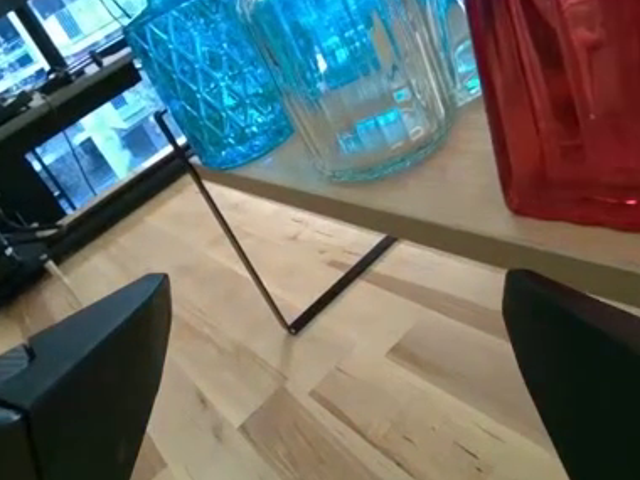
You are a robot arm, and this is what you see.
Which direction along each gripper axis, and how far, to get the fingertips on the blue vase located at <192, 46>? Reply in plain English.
Measured from the fingertips in the gripper's frame, the blue vase located at <192, 46> lies 5.5 cm left, 3.3 cm up and 16.9 cm forward.
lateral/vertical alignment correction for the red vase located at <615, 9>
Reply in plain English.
The in-plane displacement between the gripper axis and the red vase located at <615, 9> amounts to 5.2 cm right and 5.3 cm up.
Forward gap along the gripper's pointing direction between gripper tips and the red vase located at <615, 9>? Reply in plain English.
The approach depth from the fingertips to the red vase located at <615, 9> is about 1.4 cm.
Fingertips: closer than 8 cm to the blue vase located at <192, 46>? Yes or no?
No.
